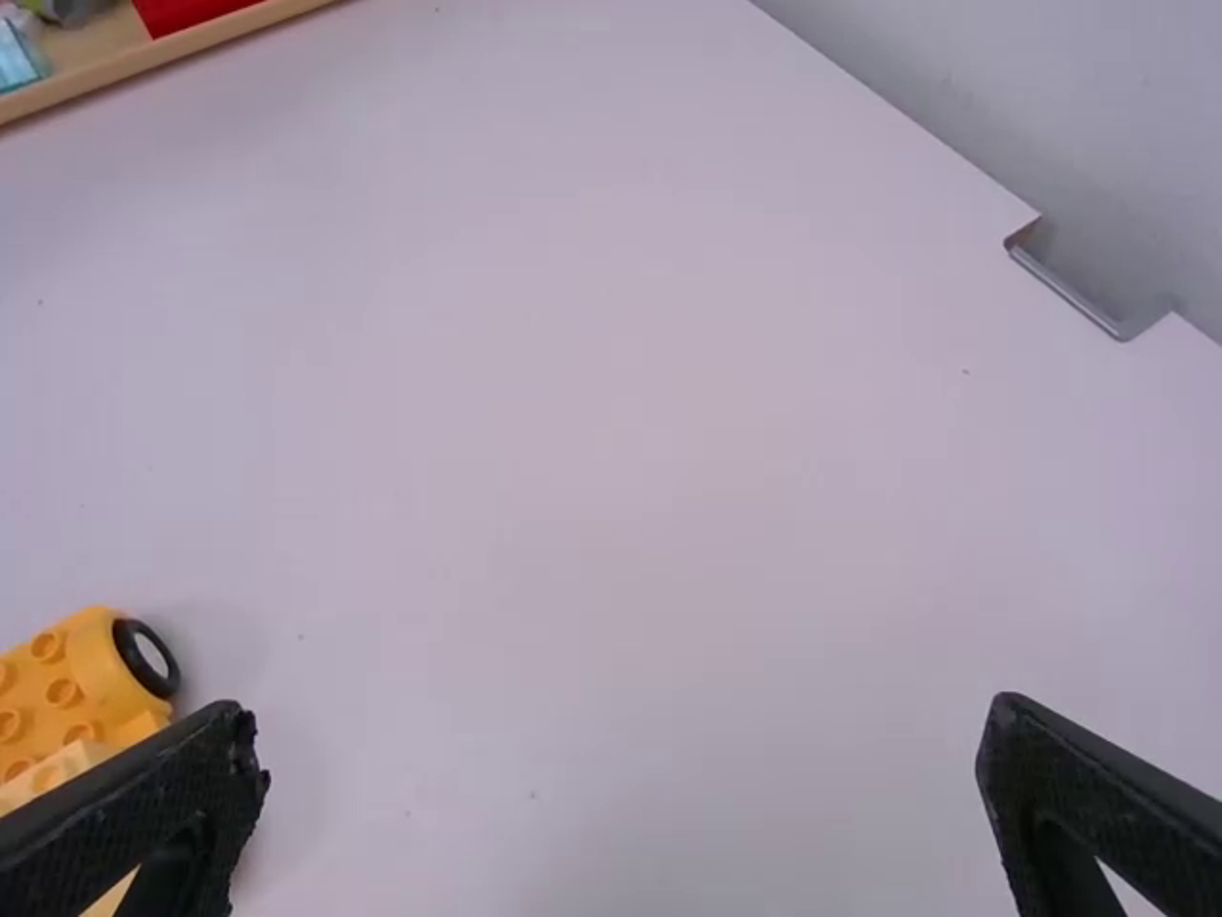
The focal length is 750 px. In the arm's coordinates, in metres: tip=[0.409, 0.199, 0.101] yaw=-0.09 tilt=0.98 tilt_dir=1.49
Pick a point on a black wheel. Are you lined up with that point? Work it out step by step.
Black wheel: at (146, 654)
Spot straight below the gripper: (624, 830)
Gap right in the image: about -0.145 m
Gap up in the image: about 0.047 m
Image right, in the arm's axes = (cos(yaw), sin(yaw)) = (cos(-0.09), sin(-0.09)) = (0.996, -0.090)
Image up, in the arm's axes = (-sin(yaw), cos(yaw)) = (0.090, 0.996)
Move = gap right * image right + gap up * image up = -0.145 * (0.996, -0.090) + 0.047 * (0.090, 0.996) = (-0.140, 0.060) m
New position = tip + move = (0.409, 0.199) + (-0.140, 0.060) = (0.269, 0.259) m
Length of the move = sqrt((-0.140)^2 + 0.060^2) = 0.152 m
Lined up (within 0.02 m)? 0.152 >= 0.02, so no
